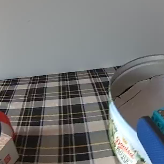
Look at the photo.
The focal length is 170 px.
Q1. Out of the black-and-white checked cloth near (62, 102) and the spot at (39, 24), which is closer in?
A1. The black-and-white checked cloth near (62, 102).

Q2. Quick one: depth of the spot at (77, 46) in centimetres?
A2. It's 37.8 cm away.

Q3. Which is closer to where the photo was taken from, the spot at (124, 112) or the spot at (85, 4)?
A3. The spot at (124, 112).

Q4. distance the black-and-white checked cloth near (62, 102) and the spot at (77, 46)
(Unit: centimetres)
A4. The distance is about 15.0 cm.

